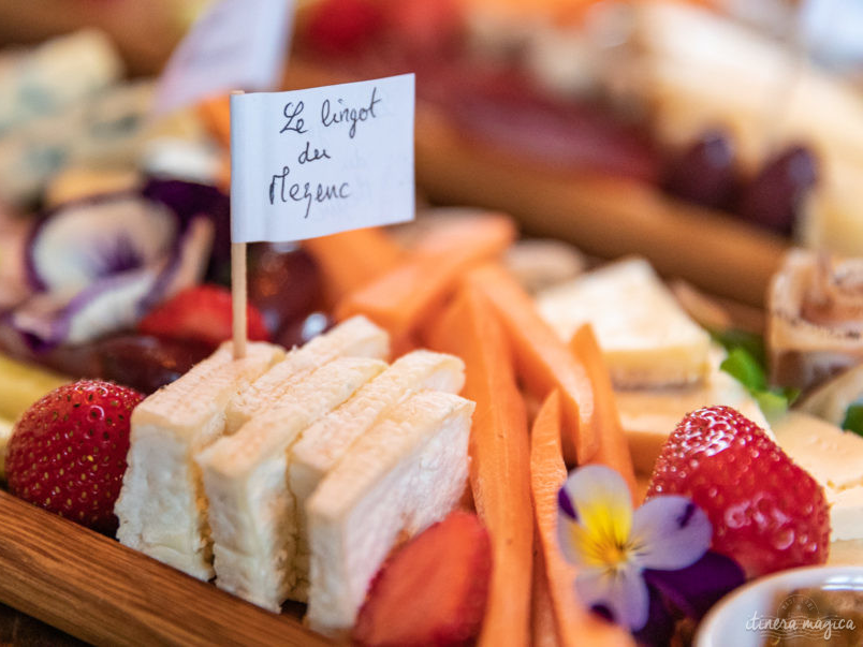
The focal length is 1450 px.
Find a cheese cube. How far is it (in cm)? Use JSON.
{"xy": [172, 464], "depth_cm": 23.5}
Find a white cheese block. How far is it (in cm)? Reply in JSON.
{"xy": [264, 482], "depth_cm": 23.1}
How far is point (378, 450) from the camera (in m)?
0.233
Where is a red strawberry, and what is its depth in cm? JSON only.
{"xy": [745, 491], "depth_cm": 23.5}
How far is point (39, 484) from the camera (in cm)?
25.8
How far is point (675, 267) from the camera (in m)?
0.397
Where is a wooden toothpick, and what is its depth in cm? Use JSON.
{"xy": [238, 277], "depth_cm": 25.7}
